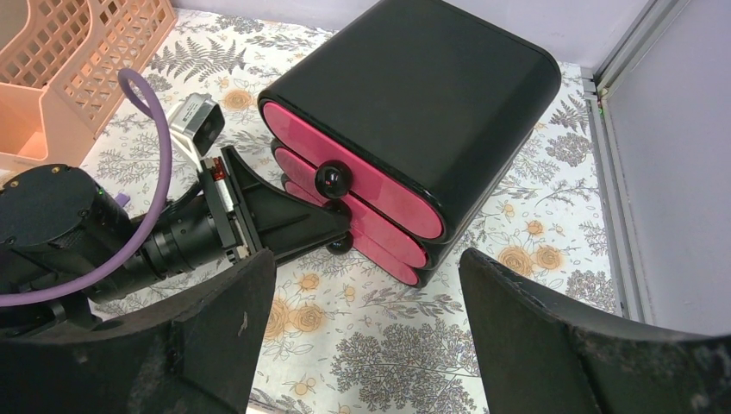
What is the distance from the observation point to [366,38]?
32.2 centimetres

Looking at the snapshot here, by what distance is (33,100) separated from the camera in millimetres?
426

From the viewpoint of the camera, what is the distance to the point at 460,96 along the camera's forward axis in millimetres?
293

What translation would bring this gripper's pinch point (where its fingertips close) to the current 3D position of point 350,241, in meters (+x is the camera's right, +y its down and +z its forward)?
(-0.019, 0.013, 0.240)

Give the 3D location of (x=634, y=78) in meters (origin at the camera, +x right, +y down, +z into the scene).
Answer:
(0.389, -0.194, 0.540)

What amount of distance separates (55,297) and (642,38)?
2.366ft

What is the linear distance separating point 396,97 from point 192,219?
0.184 m

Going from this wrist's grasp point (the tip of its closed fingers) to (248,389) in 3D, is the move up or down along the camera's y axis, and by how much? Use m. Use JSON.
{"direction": "down", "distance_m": 0.038}

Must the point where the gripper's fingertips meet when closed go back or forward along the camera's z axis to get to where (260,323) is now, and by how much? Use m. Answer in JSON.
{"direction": "back", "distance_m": 0.021}

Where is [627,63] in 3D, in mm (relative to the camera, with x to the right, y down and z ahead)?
(389, -223, 556)

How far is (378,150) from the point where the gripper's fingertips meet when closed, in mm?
131

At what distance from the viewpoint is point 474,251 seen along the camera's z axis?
135 millimetres

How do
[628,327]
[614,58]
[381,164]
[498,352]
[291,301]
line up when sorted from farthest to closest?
[614,58] → [291,301] → [381,164] → [498,352] → [628,327]

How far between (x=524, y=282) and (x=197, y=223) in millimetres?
255

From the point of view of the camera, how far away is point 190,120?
0.308 meters

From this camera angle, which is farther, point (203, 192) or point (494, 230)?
point (494, 230)

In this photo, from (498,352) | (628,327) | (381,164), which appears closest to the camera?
(628,327)

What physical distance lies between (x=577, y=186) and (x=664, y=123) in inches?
5.23

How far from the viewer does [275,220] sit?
30.9 cm

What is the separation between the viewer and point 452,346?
382mm

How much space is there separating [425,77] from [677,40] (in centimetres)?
40.1

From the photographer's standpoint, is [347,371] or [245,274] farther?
[347,371]

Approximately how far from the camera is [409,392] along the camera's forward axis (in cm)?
36.0

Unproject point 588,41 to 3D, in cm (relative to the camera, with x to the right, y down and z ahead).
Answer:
(34.0, -26.3, 57.2)

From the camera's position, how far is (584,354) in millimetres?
63

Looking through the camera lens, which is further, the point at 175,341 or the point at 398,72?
the point at 398,72

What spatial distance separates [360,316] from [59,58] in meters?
0.553
